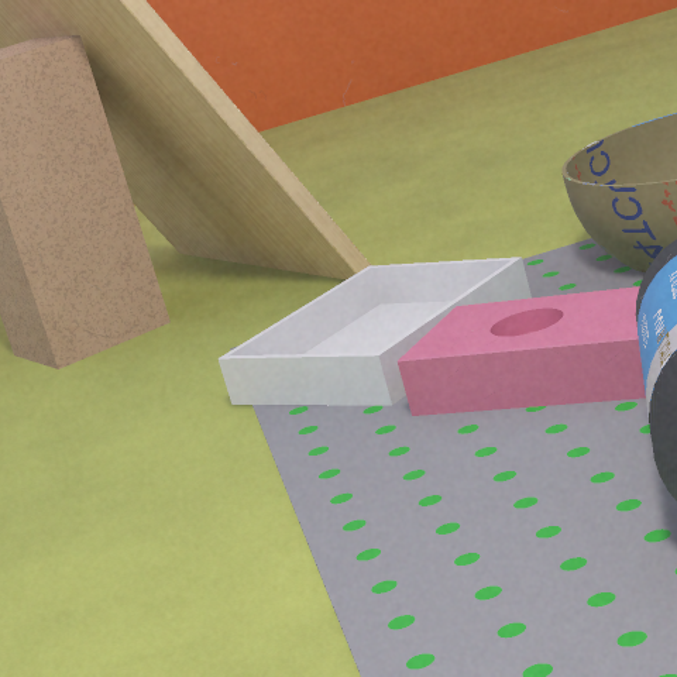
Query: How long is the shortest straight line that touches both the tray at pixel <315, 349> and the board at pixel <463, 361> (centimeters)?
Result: 0.6
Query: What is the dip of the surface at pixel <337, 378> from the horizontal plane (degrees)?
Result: 90
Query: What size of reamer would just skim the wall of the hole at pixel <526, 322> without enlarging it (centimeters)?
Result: 2.4
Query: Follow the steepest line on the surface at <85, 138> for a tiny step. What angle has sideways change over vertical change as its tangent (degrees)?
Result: 0
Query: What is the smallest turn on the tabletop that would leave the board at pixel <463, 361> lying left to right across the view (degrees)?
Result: 27
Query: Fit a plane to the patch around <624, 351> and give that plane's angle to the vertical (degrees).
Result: 0
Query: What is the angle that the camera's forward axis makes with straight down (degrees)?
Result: 74
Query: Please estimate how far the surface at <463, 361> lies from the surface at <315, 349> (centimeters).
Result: 11.6
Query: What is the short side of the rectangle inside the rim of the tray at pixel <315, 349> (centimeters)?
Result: 6.7
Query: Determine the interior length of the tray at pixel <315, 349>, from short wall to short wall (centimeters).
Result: 8.8
